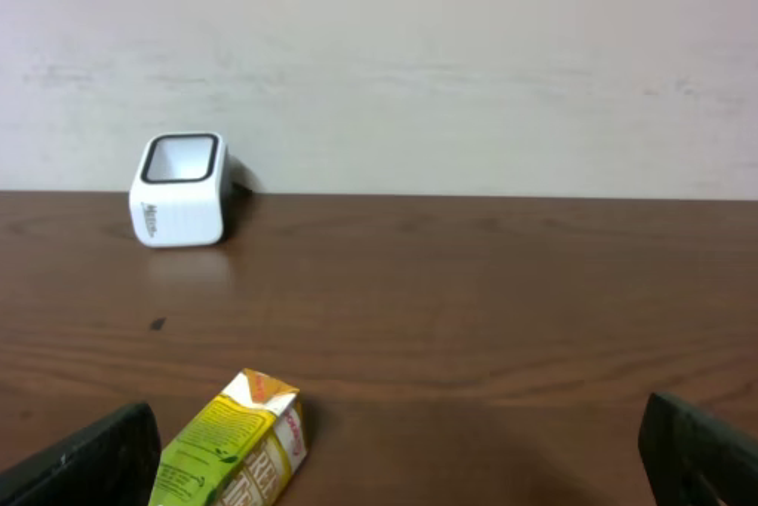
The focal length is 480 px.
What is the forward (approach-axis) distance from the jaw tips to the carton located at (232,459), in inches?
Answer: 3.3 inches
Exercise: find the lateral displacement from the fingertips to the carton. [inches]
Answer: 2.8 inches left
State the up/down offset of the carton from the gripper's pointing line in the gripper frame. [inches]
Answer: 3.7 inches down
